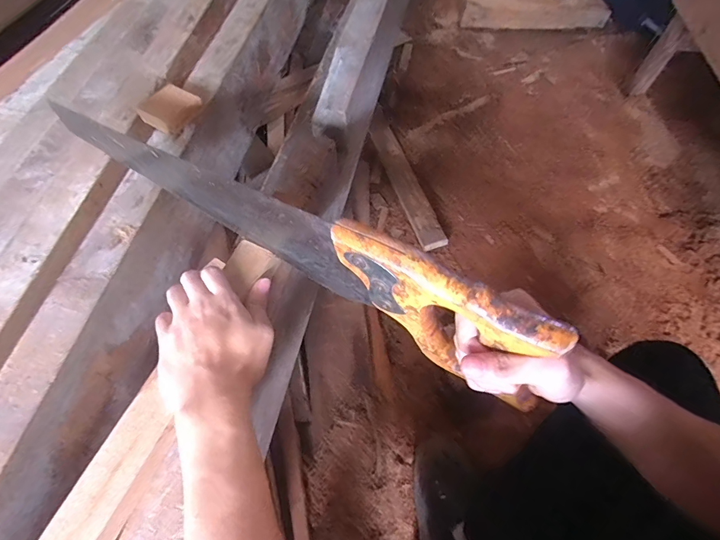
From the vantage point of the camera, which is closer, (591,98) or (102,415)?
(102,415)

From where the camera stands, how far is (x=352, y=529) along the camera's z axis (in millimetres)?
613

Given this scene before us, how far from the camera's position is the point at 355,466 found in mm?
653

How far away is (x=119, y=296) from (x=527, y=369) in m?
0.398

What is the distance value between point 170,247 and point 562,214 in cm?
85.1

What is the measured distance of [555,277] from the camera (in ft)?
2.792

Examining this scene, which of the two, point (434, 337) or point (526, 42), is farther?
point (526, 42)

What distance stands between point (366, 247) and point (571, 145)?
105.6cm

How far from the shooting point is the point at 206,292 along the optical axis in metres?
0.337

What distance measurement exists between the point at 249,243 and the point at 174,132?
232mm

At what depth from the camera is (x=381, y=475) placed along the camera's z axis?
653 millimetres

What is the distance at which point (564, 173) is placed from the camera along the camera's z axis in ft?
3.340

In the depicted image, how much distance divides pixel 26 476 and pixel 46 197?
11.61 inches

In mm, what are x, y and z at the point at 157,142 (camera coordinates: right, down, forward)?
(-262, -165, 508)

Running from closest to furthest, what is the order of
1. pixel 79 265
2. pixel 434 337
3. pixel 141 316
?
pixel 434 337, pixel 79 265, pixel 141 316

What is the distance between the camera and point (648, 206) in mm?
960

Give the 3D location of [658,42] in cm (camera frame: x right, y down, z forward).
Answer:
(79.9, -60.9, 105.3)

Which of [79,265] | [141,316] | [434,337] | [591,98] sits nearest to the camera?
[434,337]

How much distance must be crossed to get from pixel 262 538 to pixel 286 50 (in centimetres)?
85.7

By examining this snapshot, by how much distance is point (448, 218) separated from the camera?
94.2 cm

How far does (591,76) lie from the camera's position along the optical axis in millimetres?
1242

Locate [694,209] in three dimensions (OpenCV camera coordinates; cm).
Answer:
(81.7, -14.8, 96.0)

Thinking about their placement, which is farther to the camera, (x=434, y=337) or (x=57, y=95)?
(x=57, y=95)
